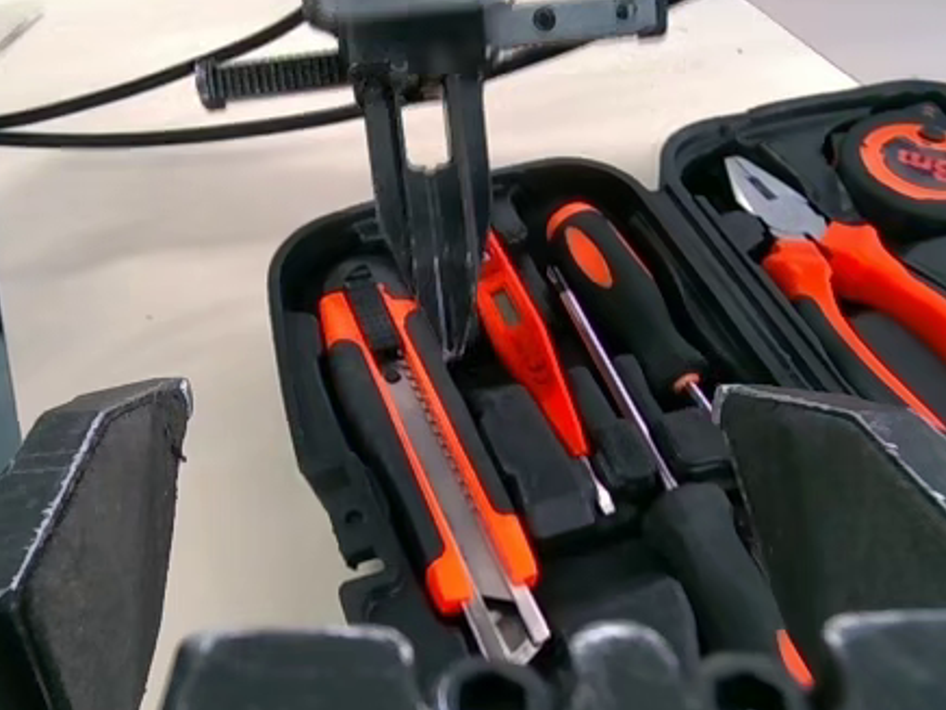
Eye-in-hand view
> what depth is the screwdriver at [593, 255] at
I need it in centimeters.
The depth is 29.8 centimeters.
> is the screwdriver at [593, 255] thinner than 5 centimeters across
Yes
